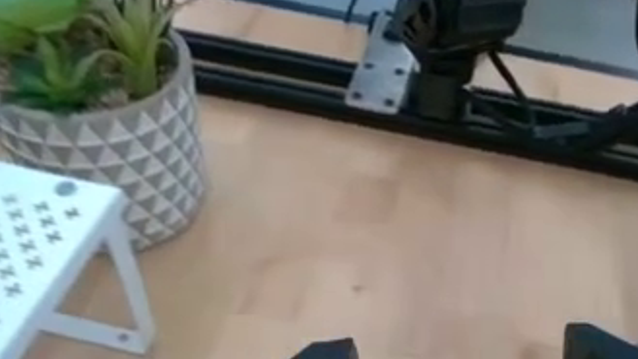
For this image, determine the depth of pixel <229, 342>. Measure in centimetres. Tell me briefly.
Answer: About 42.0 centimeters.
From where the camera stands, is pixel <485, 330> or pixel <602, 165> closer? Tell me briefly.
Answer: It looks like pixel <485, 330> is nearer.
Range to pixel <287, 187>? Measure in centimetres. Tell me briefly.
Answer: It's 53.3 centimeters away.
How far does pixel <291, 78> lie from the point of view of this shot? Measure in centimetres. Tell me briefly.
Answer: Around 63.1 centimeters.
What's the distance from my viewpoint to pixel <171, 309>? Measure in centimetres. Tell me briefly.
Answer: Its depth is about 44.0 centimeters.
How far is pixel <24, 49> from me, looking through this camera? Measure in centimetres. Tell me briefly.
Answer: I'd estimate 40.7 centimeters.
